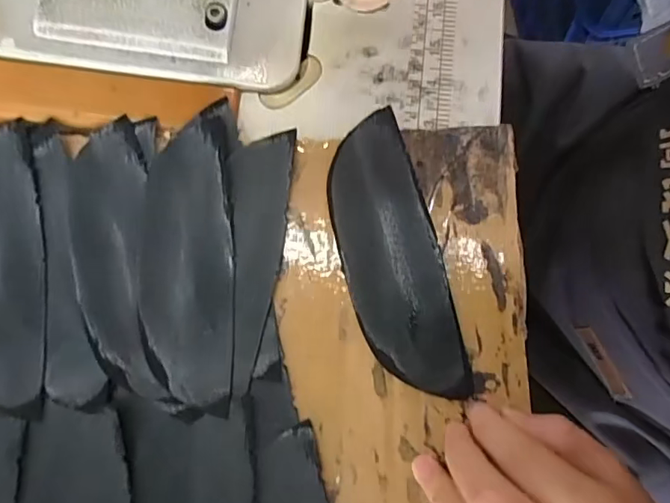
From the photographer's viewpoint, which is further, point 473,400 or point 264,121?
point 264,121

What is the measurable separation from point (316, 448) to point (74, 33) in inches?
10.02

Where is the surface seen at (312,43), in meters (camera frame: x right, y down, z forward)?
(-0.012, -0.123, 0.306)

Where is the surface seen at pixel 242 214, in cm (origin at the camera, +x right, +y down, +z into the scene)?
(-4.8, -2.0, 27.9)

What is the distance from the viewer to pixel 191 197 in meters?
0.28

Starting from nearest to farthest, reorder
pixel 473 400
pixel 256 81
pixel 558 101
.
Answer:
pixel 473 400, pixel 256 81, pixel 558 101

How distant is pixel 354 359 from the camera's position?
257 mm

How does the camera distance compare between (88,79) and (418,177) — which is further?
(88,79)

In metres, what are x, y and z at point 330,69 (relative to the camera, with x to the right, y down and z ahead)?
(-0.002, -0.107, 0.302)

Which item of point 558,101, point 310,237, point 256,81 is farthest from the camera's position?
point 558,101

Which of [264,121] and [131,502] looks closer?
[131,502]

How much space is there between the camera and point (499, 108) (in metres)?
0.28

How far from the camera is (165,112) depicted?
0.989 ft

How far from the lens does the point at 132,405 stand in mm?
261

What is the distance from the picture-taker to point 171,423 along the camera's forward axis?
0.26 metres

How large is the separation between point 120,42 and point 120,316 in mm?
150

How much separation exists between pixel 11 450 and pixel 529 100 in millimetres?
457

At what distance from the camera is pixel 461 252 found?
26.0 cm

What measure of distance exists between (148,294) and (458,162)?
0.582ft

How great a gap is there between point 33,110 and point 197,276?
130 mm

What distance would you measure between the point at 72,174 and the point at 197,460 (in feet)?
0.54

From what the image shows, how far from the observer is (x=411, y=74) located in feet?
0.97

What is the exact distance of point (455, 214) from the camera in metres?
0.27
